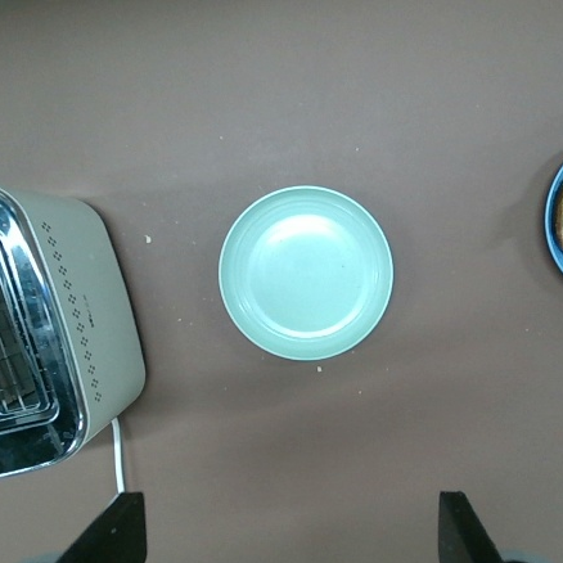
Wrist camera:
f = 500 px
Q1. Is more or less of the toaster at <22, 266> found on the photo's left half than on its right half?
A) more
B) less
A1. A

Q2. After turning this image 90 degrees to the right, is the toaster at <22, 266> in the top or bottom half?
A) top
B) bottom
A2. A

